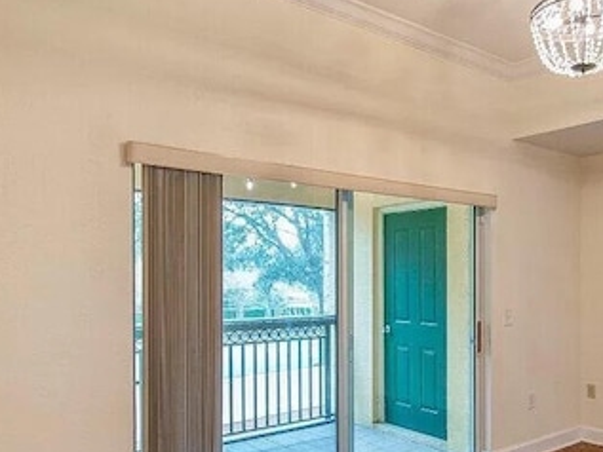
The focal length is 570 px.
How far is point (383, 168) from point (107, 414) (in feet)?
6.58

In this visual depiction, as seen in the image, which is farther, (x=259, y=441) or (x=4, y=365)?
(x=259, y=441)

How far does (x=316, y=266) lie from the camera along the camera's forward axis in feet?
11.3

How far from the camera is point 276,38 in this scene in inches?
126

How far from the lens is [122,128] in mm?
2761

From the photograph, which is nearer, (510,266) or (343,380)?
(343,380)

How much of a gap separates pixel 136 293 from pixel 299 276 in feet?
3.23

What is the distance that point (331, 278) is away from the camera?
11.4 ft

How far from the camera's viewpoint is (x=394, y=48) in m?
3.66

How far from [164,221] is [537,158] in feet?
9.67

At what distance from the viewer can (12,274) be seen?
8.24ft

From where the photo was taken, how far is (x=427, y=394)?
434cm

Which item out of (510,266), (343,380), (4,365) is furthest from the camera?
(510,266)

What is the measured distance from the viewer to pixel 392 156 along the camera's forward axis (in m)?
3.60

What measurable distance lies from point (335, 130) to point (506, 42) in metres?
1.40

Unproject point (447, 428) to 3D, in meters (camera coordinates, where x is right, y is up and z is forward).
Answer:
(1.13, -1.57, 4.19)

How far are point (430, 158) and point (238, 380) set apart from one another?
1855mm

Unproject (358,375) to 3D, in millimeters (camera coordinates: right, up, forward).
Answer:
(396, -1028, 3852)

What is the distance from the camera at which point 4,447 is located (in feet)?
7.96

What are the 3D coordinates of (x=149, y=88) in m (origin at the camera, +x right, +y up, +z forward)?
(-0.65, 0.60, 2.83)

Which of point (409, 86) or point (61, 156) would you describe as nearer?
point (61, 156)

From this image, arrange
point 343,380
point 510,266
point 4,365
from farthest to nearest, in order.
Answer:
point 510,266
point 343,380
point 4,365

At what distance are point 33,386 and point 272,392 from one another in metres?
1.36
